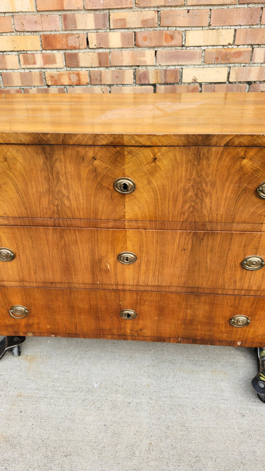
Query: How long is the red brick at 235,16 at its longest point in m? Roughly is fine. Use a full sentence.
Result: From one end to the other, the red brick at 235,16 is roughly 0.2 m.
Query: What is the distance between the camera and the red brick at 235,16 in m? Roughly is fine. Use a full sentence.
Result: The depth of the red brick at 235,16 is 1.6 m.
